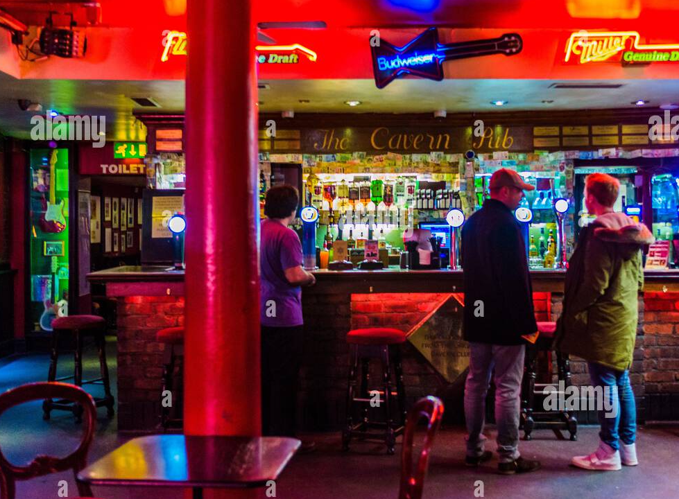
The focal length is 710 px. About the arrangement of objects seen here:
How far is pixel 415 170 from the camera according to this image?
879 cm

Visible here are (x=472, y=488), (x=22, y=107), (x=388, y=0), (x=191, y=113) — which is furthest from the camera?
(x=22, y=107)

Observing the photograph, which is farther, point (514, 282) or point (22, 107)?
point (22, 107)

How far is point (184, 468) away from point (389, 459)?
3034 millimetres

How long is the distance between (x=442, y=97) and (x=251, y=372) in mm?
4790

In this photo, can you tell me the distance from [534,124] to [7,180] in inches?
284

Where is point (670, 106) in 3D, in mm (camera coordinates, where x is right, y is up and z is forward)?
(3755, 1627, 7899)

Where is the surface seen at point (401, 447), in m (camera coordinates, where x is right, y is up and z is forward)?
(0.48, -1.53, 5.49)

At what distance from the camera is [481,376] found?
4728mm

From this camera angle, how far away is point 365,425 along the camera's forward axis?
5.39 m

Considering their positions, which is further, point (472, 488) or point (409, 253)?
point (409, 253)

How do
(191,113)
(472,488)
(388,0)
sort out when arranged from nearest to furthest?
(191,113)
(472,488)
(388,0)

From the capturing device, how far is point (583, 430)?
576 cm

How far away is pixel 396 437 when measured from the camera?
18.6ft

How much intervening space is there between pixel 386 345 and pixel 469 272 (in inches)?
38.6

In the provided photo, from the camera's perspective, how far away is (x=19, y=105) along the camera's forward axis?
776 cm

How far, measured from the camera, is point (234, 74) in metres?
3.11

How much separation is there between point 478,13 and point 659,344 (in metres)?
3.22

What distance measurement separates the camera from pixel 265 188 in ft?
28.3

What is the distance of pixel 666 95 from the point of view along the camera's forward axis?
23.4 feet

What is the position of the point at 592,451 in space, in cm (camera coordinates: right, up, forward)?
(188, -150, 520)

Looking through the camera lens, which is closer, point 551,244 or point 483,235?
point 483,235

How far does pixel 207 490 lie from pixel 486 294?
2283mm
